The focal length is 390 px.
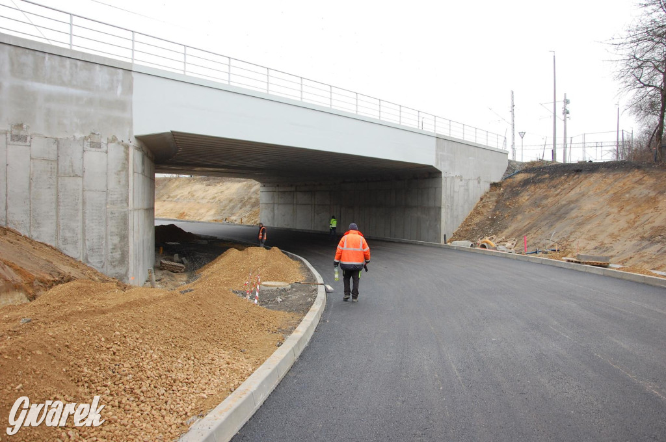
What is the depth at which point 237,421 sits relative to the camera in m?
3.58

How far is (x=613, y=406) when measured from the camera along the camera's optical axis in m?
4.02

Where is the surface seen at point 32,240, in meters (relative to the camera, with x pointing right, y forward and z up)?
(-6.70, 8.76, -0.44)

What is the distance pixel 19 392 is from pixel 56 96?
8462 mm

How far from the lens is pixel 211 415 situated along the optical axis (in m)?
3.49

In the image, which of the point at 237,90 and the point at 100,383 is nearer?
the point at 100,383

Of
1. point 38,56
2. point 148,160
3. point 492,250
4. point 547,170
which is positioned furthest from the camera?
point 547,170

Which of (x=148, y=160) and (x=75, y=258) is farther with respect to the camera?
(x=148, y=160)

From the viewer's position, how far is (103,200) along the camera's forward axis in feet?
31.8

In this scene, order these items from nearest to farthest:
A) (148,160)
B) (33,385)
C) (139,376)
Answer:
(33,385) < (139,376) < (148,160)

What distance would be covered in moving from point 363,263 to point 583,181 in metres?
18.5

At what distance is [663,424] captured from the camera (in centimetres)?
367

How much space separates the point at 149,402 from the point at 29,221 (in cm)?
759

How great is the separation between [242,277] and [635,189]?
18.6 m

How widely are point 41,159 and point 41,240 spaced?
72.8 inches

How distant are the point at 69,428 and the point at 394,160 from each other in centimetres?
1806

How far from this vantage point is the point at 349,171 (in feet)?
80.9

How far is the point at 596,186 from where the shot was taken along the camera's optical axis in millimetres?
20531

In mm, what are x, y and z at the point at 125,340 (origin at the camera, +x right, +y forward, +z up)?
(-2223, 4199, -1277)

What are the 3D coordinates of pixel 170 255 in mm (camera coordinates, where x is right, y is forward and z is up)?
(-7305, 17672, -1537)

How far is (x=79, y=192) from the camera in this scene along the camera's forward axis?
30.8ft

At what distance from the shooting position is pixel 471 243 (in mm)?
20906

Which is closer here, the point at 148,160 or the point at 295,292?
the point at 295,292
